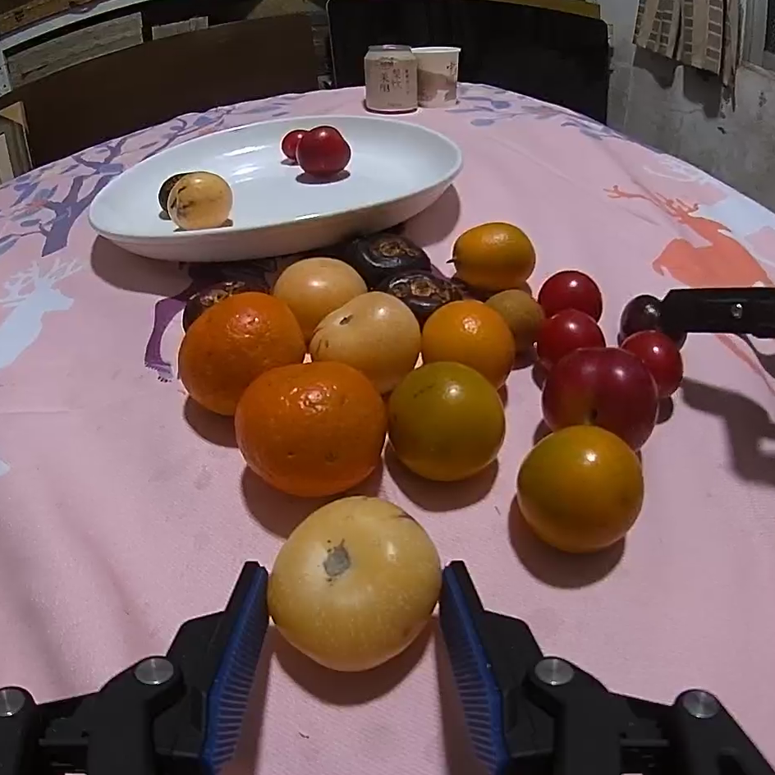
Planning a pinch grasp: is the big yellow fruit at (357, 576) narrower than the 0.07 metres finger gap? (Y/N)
Y
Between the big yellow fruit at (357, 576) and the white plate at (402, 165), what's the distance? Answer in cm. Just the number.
34.2
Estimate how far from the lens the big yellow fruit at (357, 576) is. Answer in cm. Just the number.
10.9
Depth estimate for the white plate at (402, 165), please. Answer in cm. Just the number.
34.2
